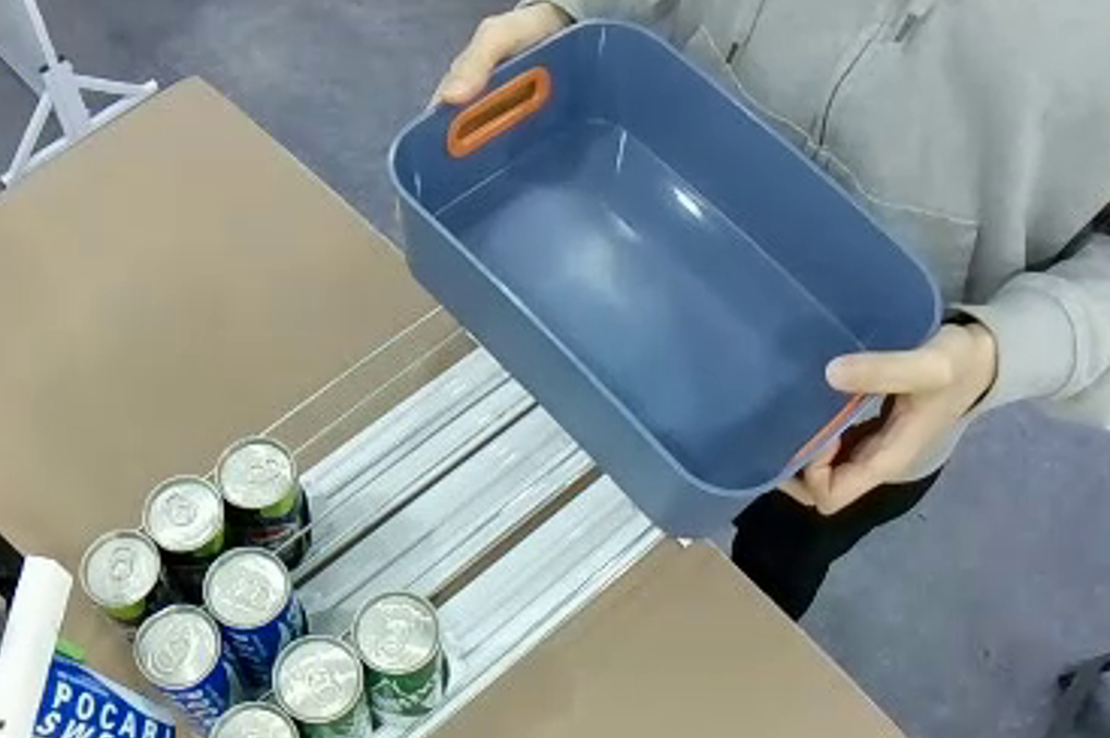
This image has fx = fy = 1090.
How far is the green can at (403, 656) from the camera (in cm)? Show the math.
True size: about 4.5 cm
Edges: (364, 663), (442, 650)
Size in pixels = sqrt((442 - 364)^2 + (663 - 650)^2) = 79 px
Distance from the camera = focal length * true size / size in pixels = 1090 * 4.5 / 79 = 62.1 cm
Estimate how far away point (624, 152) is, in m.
0.680
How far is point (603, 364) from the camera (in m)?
0.637
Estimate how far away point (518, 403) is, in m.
0.838
